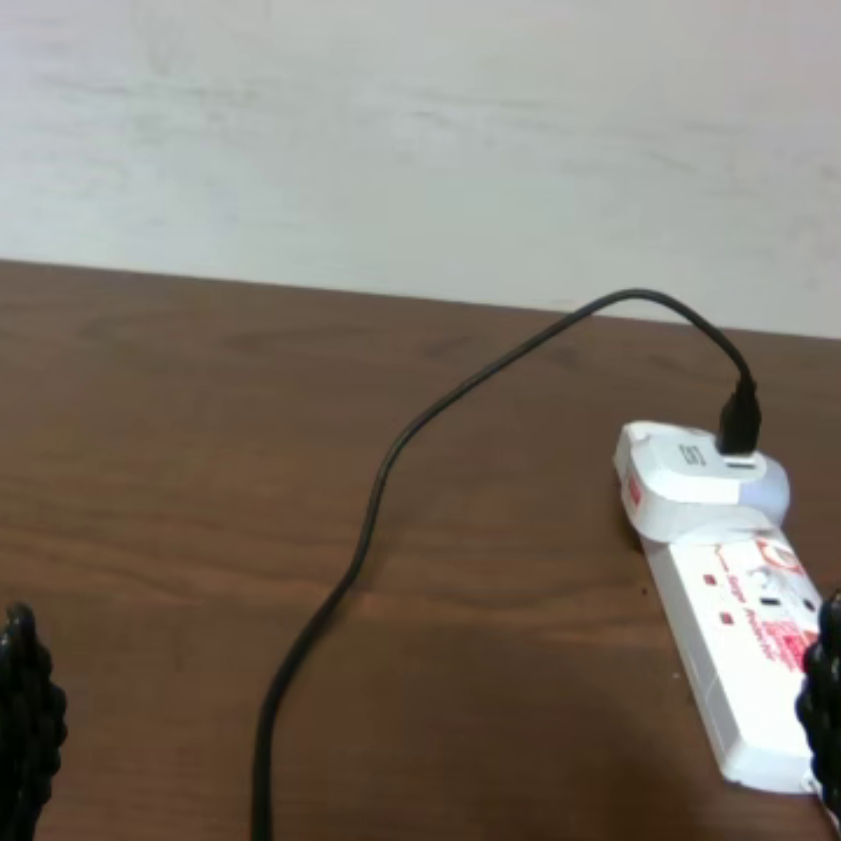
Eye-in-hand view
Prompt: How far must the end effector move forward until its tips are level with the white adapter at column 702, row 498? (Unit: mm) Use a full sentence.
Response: The remaining forward travel before the fingers are even with the white adapter at column 702, row 498 is 216 mm.

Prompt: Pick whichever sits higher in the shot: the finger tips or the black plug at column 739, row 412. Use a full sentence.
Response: The black plug at column 739, row 412 is higher in the shot.

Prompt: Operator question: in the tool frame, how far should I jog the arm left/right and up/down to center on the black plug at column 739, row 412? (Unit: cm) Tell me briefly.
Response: Go 14.2 cm to the right and 6.8 cm down.

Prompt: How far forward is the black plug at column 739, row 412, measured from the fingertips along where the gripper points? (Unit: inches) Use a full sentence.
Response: Only counting the approach direction, the black plug at column 739, row 412 is forward of the fingertip plane by 9.4 in.

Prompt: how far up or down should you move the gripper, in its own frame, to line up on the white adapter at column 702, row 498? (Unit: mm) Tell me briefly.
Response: It's 99 mm down.

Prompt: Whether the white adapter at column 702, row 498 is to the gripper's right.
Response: yep

